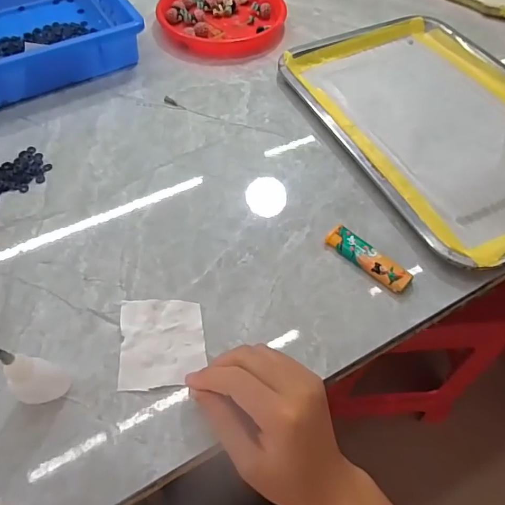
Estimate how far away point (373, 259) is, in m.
0.369
